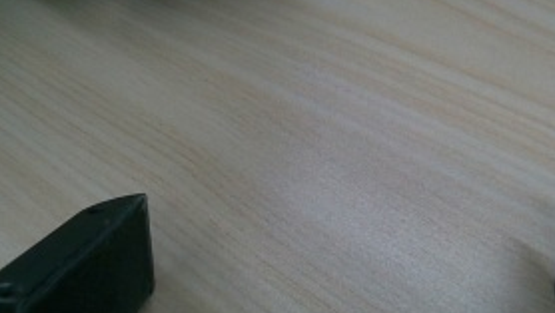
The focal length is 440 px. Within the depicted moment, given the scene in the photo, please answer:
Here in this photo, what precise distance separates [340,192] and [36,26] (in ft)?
0.362

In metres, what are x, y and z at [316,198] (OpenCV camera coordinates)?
(0.010, 0.010, 0.107)

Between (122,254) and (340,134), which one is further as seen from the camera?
(340,134)

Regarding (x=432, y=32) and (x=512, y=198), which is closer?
(x=512, y=198)

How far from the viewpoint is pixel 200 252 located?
0.102m

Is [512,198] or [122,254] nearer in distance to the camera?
[122,254]

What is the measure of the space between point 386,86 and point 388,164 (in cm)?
2.6

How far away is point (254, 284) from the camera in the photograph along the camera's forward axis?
9.7 centimetres

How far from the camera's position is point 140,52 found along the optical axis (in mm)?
136

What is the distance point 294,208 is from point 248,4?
2.91 inches

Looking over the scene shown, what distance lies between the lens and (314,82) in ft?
0.413

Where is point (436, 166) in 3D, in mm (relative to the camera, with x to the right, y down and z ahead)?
(41, 3, 109)

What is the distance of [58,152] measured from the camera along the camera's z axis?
11.9 cm

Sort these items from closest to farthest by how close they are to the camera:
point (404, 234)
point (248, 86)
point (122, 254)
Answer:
point (122, 254) < point (404, 234) < point (248, 86)

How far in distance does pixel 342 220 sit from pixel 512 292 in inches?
1.63

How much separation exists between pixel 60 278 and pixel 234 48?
0.305 ft

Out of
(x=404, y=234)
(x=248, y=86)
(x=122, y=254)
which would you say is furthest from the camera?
(x=248, y=86)

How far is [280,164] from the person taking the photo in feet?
0.370

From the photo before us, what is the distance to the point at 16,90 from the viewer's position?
131 mm

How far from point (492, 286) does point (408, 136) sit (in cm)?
4.3

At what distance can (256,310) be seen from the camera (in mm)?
94

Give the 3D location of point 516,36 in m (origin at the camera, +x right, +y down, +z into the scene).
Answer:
(0.074, -0.037, 0.131)

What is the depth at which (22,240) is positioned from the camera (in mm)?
107
